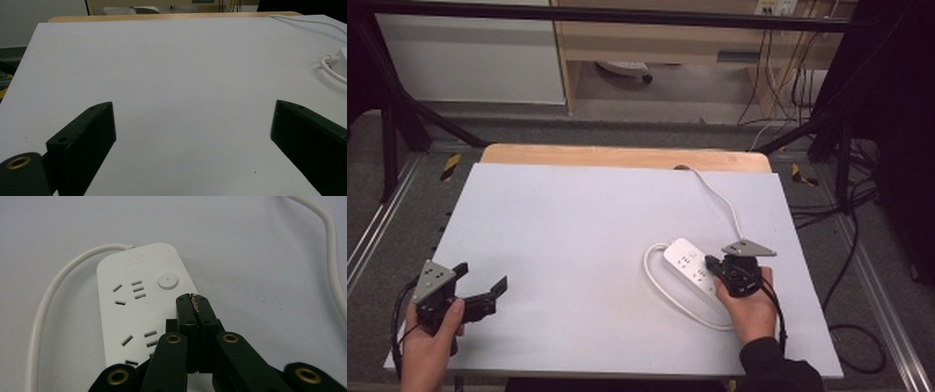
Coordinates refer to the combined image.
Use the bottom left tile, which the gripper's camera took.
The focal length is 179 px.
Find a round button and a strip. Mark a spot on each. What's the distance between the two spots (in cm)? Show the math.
Round button: at (167, 282), depth ≈ 12.8 cm
Strip: at (136, 297), depth ≈ 12.5 cm
Offset across the image ≈ 2.4 cm
Depth offset = 12.8 − 12.5 = 0.3 cm
Straight-line distance = √(offset across the image² + depth offset²) = √(2.4² + 0.3²) = 2.4 cm
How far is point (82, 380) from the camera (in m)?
0.12
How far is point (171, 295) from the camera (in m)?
0.12
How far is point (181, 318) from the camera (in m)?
0.08
